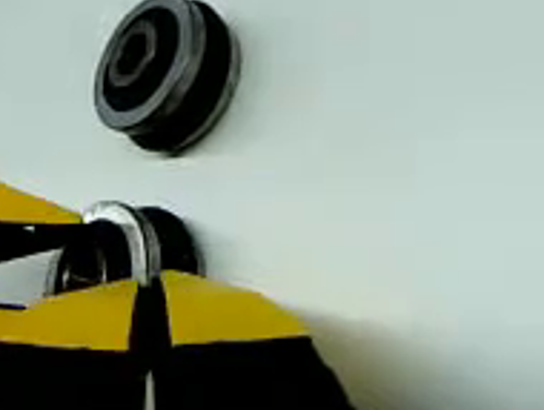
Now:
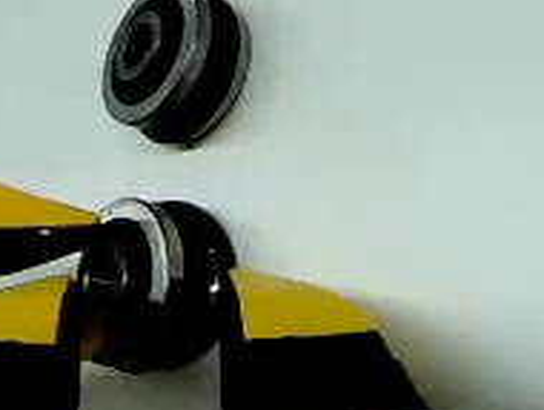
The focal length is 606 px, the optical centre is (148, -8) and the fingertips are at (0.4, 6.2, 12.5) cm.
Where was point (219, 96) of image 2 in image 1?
[208, 107]
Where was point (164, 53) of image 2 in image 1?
[158, 64]
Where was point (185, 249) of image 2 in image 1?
[162, 254]
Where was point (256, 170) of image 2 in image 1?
[241, 180]
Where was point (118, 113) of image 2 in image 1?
[109, 118]
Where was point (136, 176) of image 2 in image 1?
[121, 180]
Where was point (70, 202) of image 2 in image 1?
[55, 200]
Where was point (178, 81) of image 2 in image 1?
[170, 92]
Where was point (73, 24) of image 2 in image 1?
[66, 24]
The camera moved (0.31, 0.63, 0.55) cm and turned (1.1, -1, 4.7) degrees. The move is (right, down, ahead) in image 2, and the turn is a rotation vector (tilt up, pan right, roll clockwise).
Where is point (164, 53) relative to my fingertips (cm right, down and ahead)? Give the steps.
Same point in image 1: (158, 64)
Lens distortion: small
Without the rotation = (158, 64) rotated by (-1.1, 1, -4.7) degrees = (175, 74)
Parallax in y = 74 - 53 = 21 px
Pixels from centre = 74 - (-8) = 82 px
Depth = (focal length × move down - pixels from centre × move ahead) / parallax = (606 × 0.63 - 82 × 0.55) / 21 = (381.78 - 45.1) / 21 = 336.68 / 21 = 16.0 cm
Right of the camera = (x - centre x) × depth / focal length = (164 - 148) × 16.0 / 606 = 0.4 cm
Down from the camera = (y - centre y) × depth / focal length = (53 - (-8)) × 16.0 / 606 = 1.6 cm
From the fingertips = (right, down, depth) - fingertips = (0.4, 1.6, 16.0) - (0.4, 6.2, 12.5) = (0.0, -4.6, 3.5) cm
Between the fingers? no
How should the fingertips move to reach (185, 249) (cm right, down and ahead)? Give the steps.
Same point in image 1: (162, 254)
Lens distortion: too large to triangulate
Estimated depth ≈ 12.3 cm
Right of the camera ≈ 0.8 cm
Down from the camera ≈ 5.6 cm
From the fingertips = (right, down, depth) - fingertips = (0.8, 5.6, 12.3) - (0.4, 6.2, 12.5) = (0.4, -0.6, -0.2) cm
Between the fingers? yes
